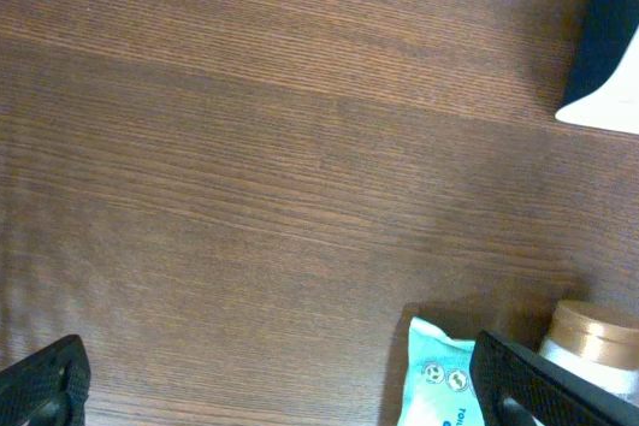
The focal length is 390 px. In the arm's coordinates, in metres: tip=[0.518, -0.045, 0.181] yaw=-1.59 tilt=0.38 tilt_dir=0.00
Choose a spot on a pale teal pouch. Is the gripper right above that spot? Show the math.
Pale teal pouch: at (441, 407)
Going straight down, the gripper lands at: (282, 242)
Error right in the image ≈ 0.110 m
Error up in the image ≈ -0.109 m
Image right, in the arm's axes = (cos(yaw), sin(yaw)) = (cos(-1.59), sin(-1.59)) = (-0.019, -1.000)
Image up, in the arm's axes = (-sin(yaw), cos(yaw)) = (1.000, -0.019)
Move = error right × image right + error up × image up = 0.110 × (-0.019, -1.000) + (-0.109) × (1.000, -0.019) = (-0.111, -0.108) m
Target = tip + move = (0.518, -0.045) + (-0.111, -0.108) = (0.407, -0.153) m
Length of the move = √((-0.111)² + (-0.108)²) = 0.155 m
Lined up (within 0.02 m)? 0.155 ≥ 0.02, so no
